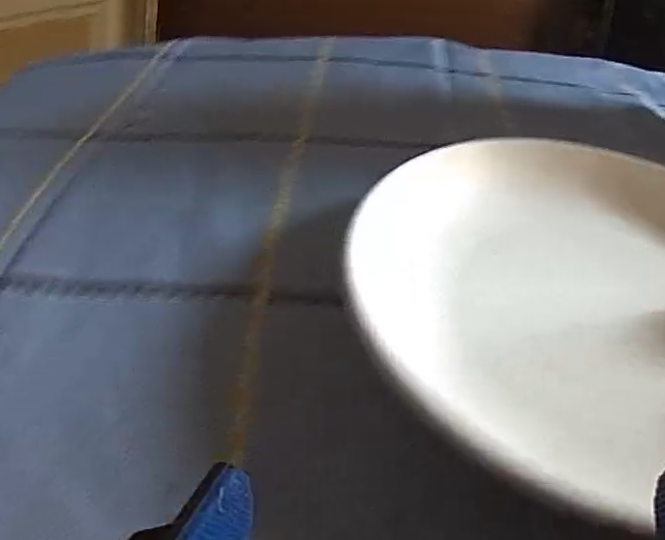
Distance (the blue cloth at x=72, y=280, pixel x=268, y=79) = 27.9 cm.
measured depth of the plate at x=509, y=258 = 28.0 cm.
spatial distance pixel x=516, y=202 to the plate at x=509, y=258 = 4.7 cm.
